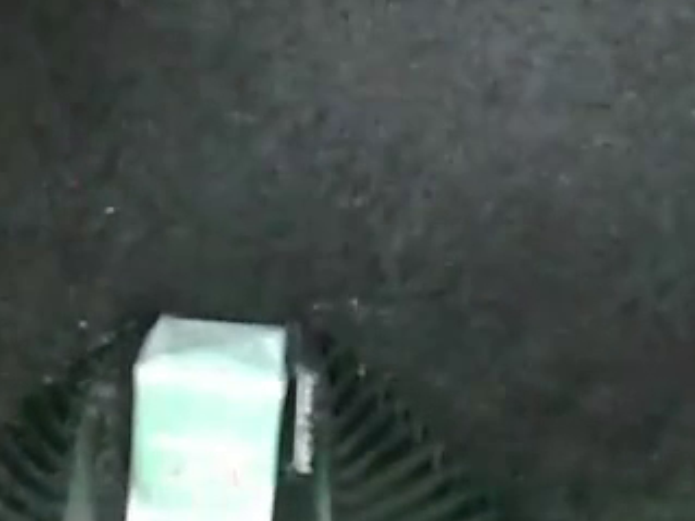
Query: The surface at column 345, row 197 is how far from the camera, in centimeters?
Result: 11.4
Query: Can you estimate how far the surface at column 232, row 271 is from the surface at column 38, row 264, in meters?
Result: 0.023
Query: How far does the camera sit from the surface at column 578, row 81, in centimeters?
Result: 11.2
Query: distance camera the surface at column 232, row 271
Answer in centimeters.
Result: 11.8
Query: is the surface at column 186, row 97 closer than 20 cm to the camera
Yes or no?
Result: Yes
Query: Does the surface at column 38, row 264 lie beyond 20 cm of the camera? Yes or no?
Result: No
